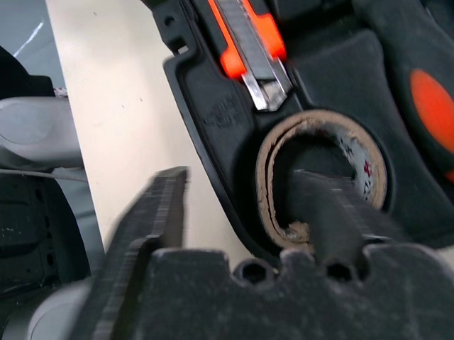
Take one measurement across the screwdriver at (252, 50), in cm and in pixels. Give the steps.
True span: about 2.7 cm
Endpoints: (220, 62), (282, 41)
Apparent span = sqrt((282 - 220)^2 + (62 - 41)^2) = 65 px
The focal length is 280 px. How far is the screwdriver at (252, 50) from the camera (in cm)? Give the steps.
Depth = focal length * true span / apparent span = 280 * 2.7 / 65 = 11.6 cm
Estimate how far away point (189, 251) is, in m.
0.062
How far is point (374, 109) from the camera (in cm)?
10.6
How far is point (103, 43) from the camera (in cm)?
16.6
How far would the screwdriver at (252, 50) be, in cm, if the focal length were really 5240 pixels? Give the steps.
Depth = focal length * true span / apparent span = 5240 * 2.7 / 65 = 217.7 cm
